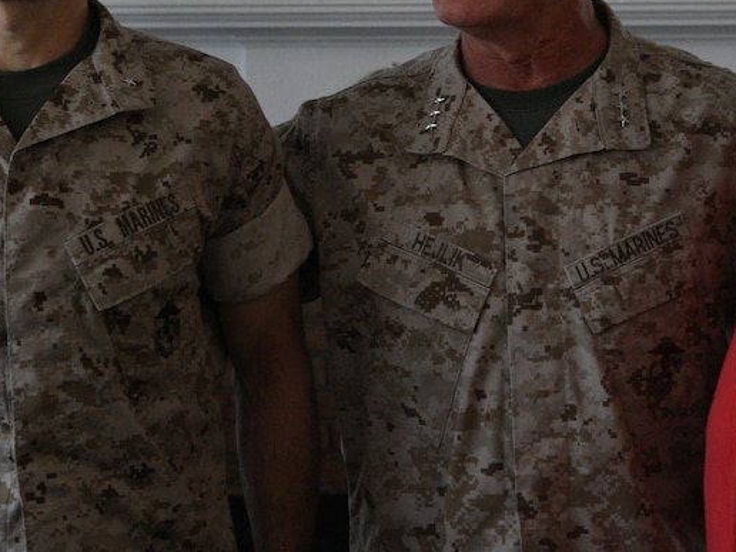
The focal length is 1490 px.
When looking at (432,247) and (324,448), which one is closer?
(432,247)

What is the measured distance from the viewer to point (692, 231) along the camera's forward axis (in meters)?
1.73

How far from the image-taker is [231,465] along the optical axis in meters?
3.21

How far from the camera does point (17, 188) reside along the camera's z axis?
157cm

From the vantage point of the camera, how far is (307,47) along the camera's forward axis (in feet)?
10.6

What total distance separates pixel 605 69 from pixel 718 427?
464 millimetres

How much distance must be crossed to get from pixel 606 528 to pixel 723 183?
430mm

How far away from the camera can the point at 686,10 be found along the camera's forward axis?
3099 millimetres

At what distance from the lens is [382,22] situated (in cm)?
316

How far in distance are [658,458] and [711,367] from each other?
0.13 metres

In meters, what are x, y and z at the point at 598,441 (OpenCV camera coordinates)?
(0.26, 0.19, 1.70)

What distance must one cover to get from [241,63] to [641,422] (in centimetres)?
176

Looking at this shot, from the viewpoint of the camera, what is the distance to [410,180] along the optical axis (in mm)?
1789

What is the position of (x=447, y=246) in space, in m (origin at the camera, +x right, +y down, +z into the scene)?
(0.09, -0.04, 1.75)

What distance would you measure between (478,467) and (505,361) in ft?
0.41

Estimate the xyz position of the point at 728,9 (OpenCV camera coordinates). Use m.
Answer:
(0.76, -0.56, 3.09)

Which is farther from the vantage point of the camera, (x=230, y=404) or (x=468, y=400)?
(x=230, y=404)

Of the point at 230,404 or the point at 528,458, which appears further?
the point at 230,404

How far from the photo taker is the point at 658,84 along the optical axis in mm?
1800

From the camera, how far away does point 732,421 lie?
5.12 feet

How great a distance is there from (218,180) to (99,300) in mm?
192
